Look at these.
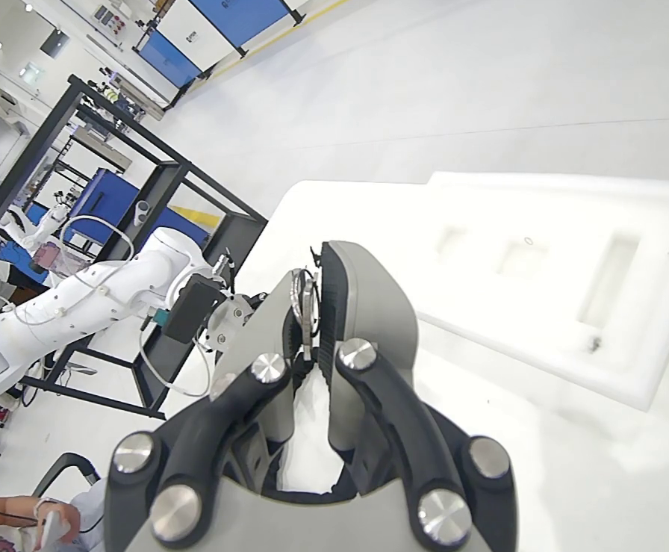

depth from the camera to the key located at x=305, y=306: 10.7 cm
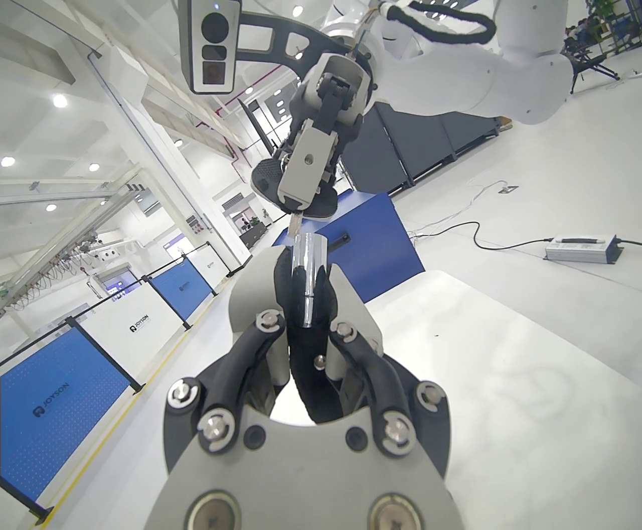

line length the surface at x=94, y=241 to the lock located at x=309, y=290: 790.1 cm
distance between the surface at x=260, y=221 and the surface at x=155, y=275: 410.0 cm
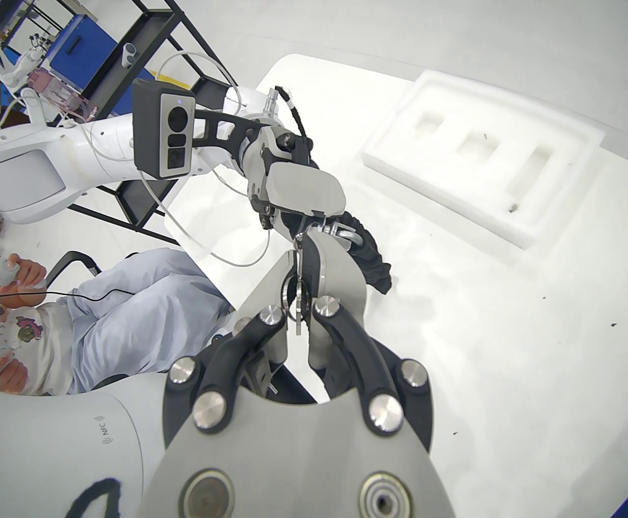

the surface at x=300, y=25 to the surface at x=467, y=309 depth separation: 113.0 cm
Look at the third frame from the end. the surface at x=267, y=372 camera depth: 8.3 cm
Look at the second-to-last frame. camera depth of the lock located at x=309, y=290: 11.7 cm
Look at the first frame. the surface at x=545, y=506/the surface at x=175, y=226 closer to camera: the surface at x=545, y=506
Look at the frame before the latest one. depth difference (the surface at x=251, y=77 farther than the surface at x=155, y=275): 195.8 cm
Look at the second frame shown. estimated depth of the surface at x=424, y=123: 359.0 cm
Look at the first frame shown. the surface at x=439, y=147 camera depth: 139.0 cm
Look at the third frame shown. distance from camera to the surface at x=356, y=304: 9.5 cm
